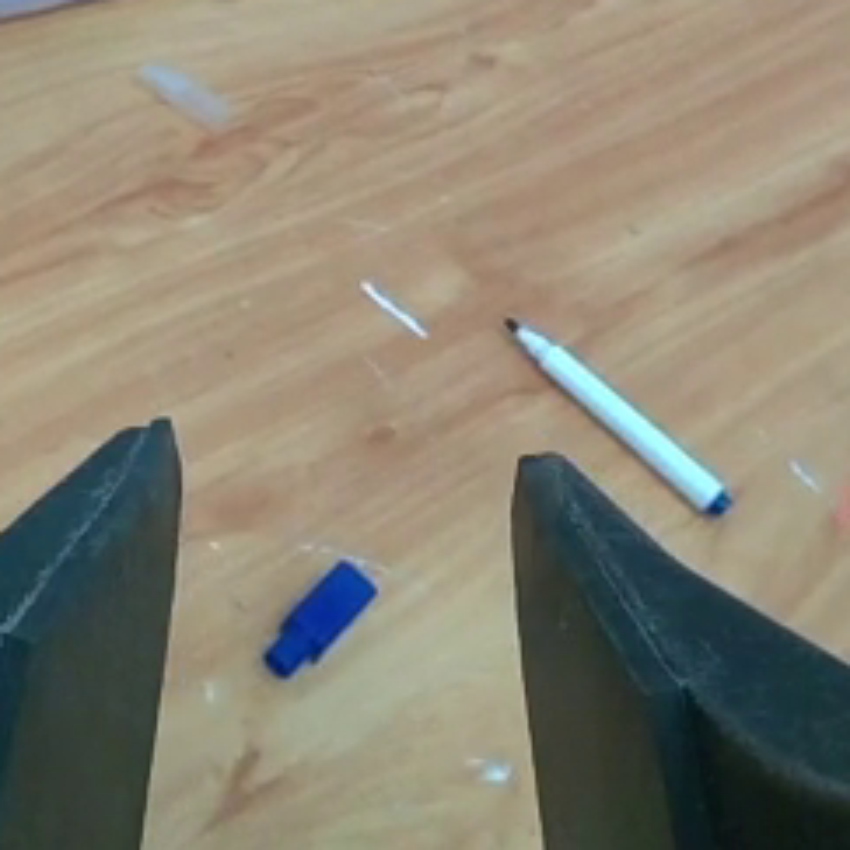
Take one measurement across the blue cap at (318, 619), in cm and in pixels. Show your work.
Physical span ≈ 3.4 cm
Opposite edges: (270, 668), (364, 574)
Span in the image = √((364 − 270)² + (668 − 574)²) = 133 px
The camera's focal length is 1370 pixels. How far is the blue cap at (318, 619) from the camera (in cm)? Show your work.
Distance from the camera = focal length × physical span ÷ span in the image = 1370 × 3.4 ÷ 133 = 35.0 cm
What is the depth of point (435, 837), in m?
0.326
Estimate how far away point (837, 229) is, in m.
0.522
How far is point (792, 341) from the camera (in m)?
0.475
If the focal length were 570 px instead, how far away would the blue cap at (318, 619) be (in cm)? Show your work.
Distance from the camera = focal length × physical span ÷ span in the image = 570 × 3.4 ÷ 133 = 14.6 cm
